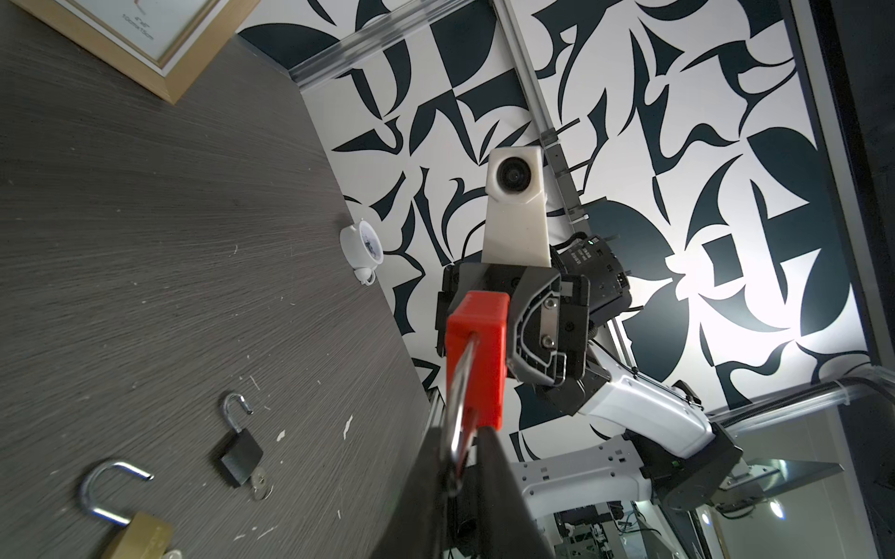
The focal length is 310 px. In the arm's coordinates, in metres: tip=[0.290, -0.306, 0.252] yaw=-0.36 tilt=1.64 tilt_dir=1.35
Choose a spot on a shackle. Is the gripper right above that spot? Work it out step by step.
Shackle: pixel (460, 387)
Spot straight below the gripper: below the picture
Offset right in the picture ~ -0.015 m
Offset up in the picture ~ 0.004 m
Picture right, in the arm's axes = (cos(yaw), sin(yaw)) = (cos(-0.36), sin(-0.36)) = (0.936, -0.352)
Picture up, in the arm's axes = (-sin(yaw), cos(yaw)) = (0.352, 0.936)
Move = offset right * picture right + offset up * picture up = -0.015 * (0.936, -0.352) + 0.004 * (0.352, 0.936) = (-0.013, 0.009) m
New position = tip + move = (0.290, -0.306) + (-0.013, 0.009) = (0.277, -0.297) m
Distance to move = sqrt((-0.013)**2 + 0.009**2) = 0.016 m
Lined up (within 0.02 m)? 0.016 < 0.02, so yes
